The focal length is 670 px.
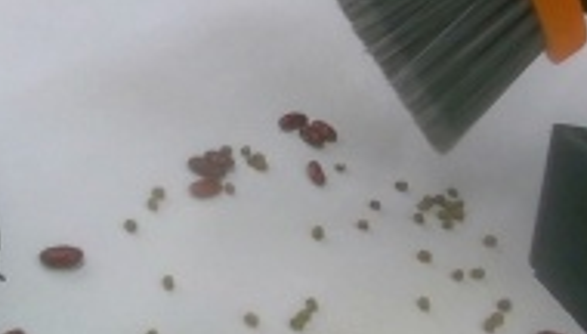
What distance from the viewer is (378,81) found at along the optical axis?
1.311ft

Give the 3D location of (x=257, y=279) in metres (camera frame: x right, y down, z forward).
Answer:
(-0.015, 0.043, 0.264)

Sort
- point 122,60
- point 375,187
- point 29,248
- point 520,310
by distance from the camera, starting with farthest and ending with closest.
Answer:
point 122,60, point 375,187, point 520,310, point 29,248

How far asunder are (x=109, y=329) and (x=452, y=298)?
0.436 feet

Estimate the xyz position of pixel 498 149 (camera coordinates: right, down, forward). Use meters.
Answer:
(0.104, -0.010, 0.365)

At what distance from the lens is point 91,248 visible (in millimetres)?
259

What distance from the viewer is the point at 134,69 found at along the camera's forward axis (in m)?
0.36

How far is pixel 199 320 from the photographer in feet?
0.80

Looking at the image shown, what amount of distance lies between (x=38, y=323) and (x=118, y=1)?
0.843ft

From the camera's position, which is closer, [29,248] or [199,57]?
[29,248]

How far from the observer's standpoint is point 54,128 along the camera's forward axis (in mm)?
311

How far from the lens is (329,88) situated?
38.4 cm

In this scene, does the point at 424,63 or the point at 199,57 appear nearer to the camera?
the point at 424,63

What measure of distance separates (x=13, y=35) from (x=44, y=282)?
0.19 m

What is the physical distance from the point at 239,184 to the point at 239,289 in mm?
62

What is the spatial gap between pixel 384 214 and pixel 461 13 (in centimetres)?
9.7

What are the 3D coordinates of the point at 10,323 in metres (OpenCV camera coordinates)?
(-0.098, 0.055, 0.226)

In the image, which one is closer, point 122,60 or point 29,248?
point 29,248

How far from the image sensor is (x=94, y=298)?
24.2 cm

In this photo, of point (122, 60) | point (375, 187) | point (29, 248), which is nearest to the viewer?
point (29, 248)

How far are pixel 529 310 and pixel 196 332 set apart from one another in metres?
0.13

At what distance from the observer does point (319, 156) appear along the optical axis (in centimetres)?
33.3

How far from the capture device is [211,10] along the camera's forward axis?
43.6cm
